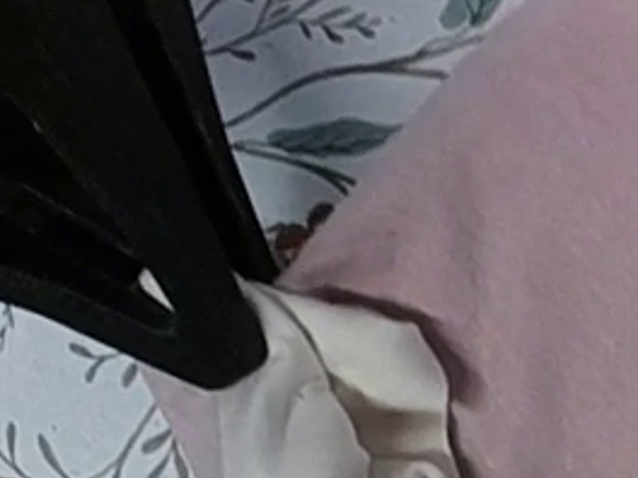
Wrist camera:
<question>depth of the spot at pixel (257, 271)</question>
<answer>approximately 14 centimetres</answer>
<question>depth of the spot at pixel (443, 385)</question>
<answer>approximately 13 centimetres</answer>
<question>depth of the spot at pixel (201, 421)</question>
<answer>approximately 14 centimetres</answer>
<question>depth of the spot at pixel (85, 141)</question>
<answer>approximately 11 centimetres</answer>
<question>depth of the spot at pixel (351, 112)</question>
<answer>approximately 16 centimetres</answer>
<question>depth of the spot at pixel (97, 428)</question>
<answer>approximately 16 centimetres</answer>
